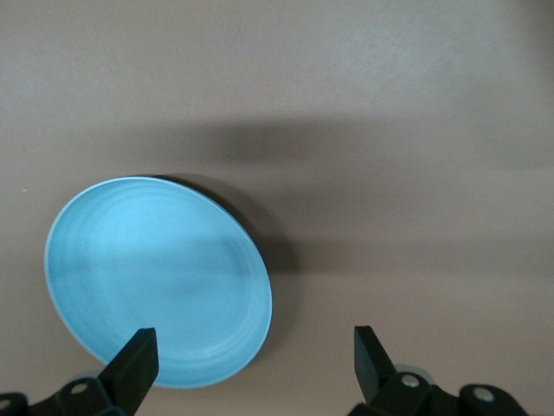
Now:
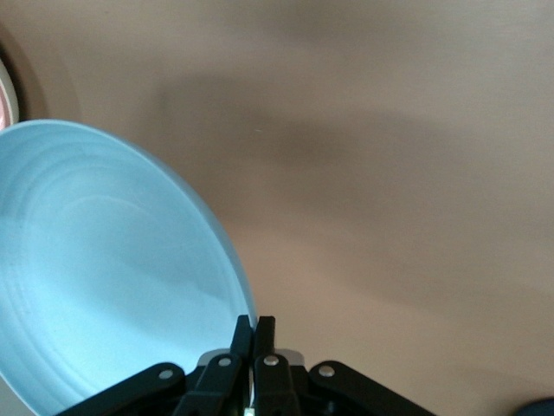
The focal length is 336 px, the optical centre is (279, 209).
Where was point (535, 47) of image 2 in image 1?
[223, 38]
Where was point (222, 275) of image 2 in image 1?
moved
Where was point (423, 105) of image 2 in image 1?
[160, 118]
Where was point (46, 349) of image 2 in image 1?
out of view
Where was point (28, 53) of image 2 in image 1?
out of view
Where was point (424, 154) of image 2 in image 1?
[185, 169]
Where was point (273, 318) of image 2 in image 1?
on the gripper
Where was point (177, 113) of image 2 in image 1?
out of view
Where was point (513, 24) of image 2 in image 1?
[196, 23]
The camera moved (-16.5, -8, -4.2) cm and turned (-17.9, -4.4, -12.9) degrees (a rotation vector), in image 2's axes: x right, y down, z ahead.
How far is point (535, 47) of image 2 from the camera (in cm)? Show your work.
Same point in image 1: (223, 38)
Lens distortion: small
Without the rotation = (223, 38) rotated by (17.9, 4.4, 12.9) degrees = (301, -131)
Shift in x = 301 − 535 = -234 px
Pixels from centre = 301 − 279 = 22 px
Depth = (focal length × move right − pixels from centre × move ahead) ÷ shift = (336 × (-16.5) − 22 × (-4.2)) ÷ (-234) = (-5544 − (-92.4)) ÷ (-234) = -5451.6 ÷ (-234) = 23.3 cm
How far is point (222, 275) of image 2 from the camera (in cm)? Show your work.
Same point in image 1: it moved, so can't triangulate
Estimated depth ≈ 16.9 cm
